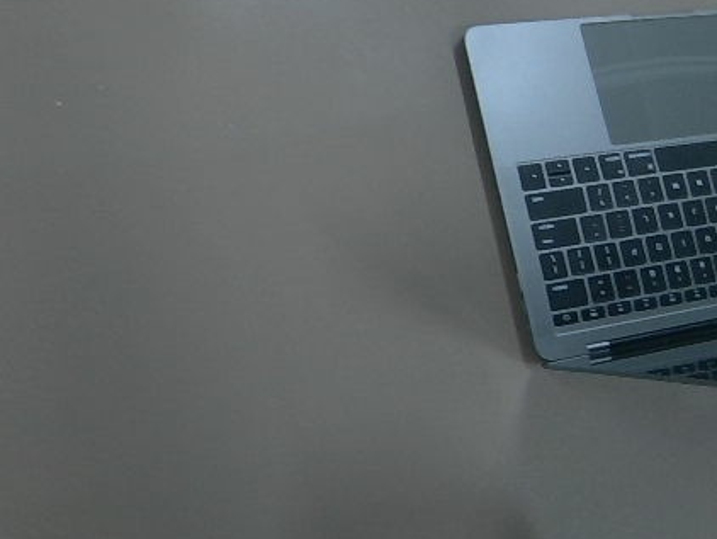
Comparing how far the laptop near (660,191) and the spot at (237,456) are from the camera, the farther is the laptop near (660,191).
For the spot at (386,485) versus the spot at (571,55), the deeper object is the spot at (571,55).
The direct distance between the laptop near (660,191) and the spot at (437,478) works out to 23.4 cm.
The distance from the camera to the spot at (649,60) comes out to 54.1 cm.
distance from the spot at (571,55) to the spot at (386,485) is roughly 29.6 cm
Seen from the camera, the spot at (437,478) lies at a depth of 45.0 cm.
